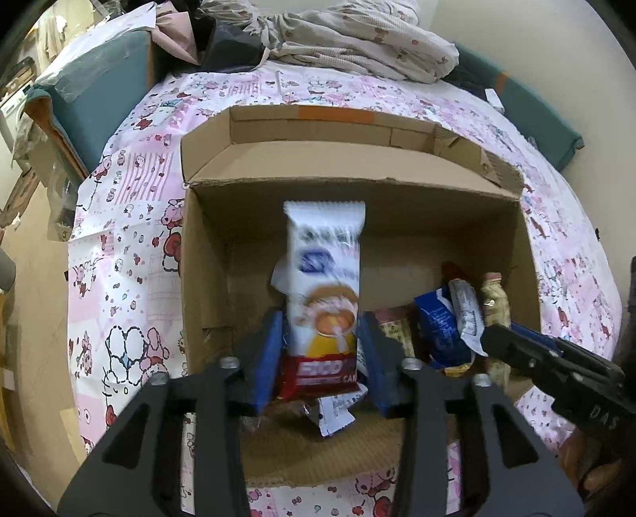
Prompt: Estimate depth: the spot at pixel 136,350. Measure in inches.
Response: I'd estimate 7.3 in.

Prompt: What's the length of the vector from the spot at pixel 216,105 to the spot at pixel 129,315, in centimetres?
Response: 42.5 cm

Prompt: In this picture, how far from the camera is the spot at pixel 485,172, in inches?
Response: Its depth is about 8.6 in.

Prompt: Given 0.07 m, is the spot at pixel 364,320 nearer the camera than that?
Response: no

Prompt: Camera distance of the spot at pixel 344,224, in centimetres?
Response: I'd estimate 12.8 cm.

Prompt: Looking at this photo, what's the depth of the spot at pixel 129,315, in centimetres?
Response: 20.0 cm from the camera.

